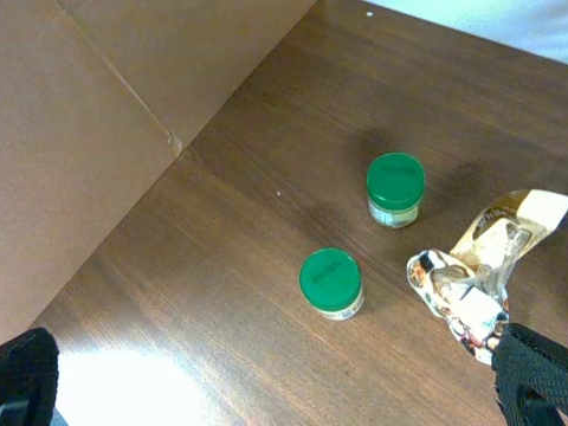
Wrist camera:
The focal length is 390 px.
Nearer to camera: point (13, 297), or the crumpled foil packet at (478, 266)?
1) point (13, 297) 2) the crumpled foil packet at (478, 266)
2
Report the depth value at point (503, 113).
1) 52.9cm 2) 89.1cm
1
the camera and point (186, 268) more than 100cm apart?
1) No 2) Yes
1
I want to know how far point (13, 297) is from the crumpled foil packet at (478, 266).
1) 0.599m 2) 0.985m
1
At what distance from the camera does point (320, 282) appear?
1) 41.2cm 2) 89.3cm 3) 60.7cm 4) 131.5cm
1
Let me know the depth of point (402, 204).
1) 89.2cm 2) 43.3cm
2
